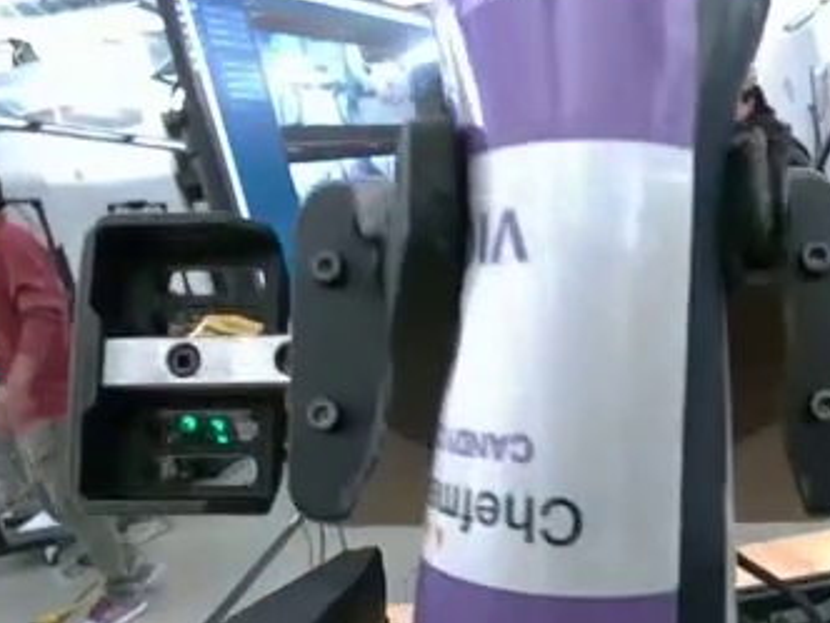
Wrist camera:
Vertical offset of the purple-labelled bottle at (566, 389) w.r.t. gripper axis, end-effector frame. Answer: up: 3.0 cm
